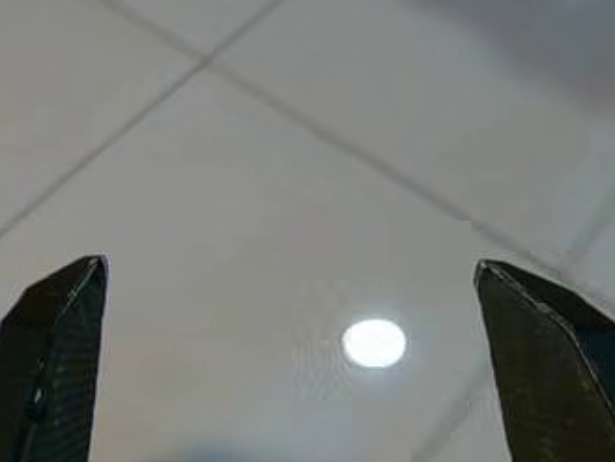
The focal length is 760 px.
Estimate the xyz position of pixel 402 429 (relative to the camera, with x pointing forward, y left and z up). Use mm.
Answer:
(828, -97, -204)

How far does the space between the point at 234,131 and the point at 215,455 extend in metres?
0.418

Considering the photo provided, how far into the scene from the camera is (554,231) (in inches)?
36.66

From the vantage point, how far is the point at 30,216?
0.974 metres

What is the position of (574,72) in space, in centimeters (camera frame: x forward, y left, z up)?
(105.1, -35.1, 21.1)

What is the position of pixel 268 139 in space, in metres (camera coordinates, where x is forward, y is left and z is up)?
(1.016, 0.052, 0.120)

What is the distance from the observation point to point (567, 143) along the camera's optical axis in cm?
99.1

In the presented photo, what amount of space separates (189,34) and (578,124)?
1.807 feet

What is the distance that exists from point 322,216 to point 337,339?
15.8 cm

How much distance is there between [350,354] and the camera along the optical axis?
0.867 meters

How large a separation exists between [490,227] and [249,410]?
1.156ft

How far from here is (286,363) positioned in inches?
34.03

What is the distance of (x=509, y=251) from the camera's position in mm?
919

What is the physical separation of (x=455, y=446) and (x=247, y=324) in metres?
0.252

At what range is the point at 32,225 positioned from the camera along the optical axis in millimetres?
966

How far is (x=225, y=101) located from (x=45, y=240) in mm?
305

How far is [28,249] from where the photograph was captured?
94.9 cm

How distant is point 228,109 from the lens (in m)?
1.047
